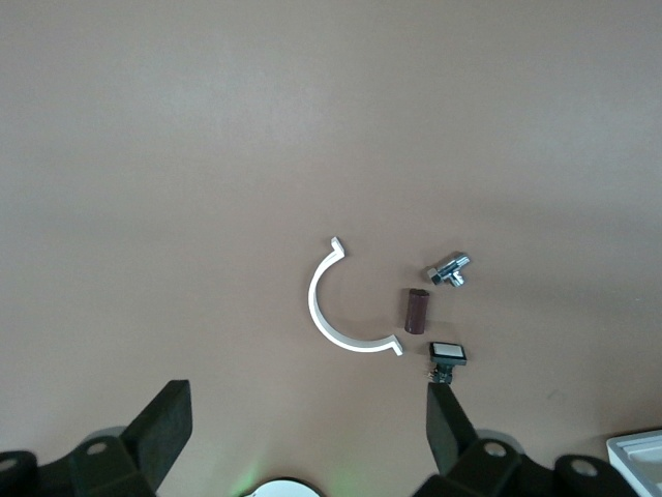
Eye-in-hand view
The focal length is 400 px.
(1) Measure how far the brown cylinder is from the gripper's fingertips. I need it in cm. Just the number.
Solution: 42.4
